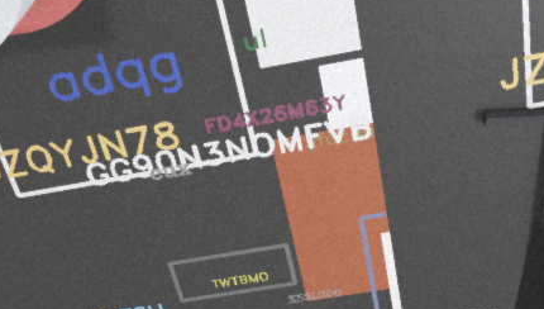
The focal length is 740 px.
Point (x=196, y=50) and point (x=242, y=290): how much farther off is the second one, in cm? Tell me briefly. 5.1cm, approximately.
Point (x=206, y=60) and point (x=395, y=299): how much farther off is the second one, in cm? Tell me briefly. 5.2cm, approximately.
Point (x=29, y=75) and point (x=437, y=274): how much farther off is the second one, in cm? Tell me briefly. 4.4cm, approximately.
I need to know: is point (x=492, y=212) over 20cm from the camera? Yes
